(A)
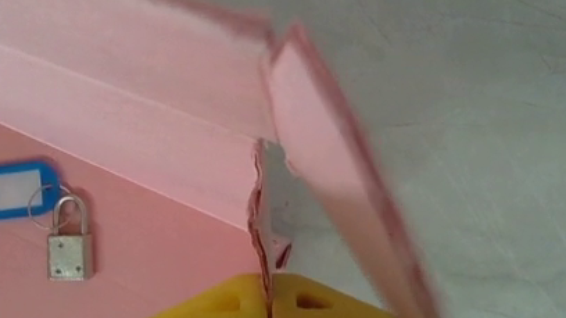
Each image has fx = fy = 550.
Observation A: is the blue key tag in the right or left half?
left
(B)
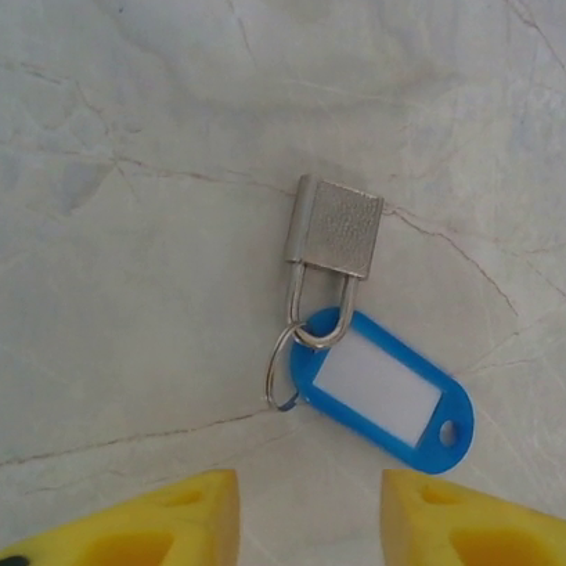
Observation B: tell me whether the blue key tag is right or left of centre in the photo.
right
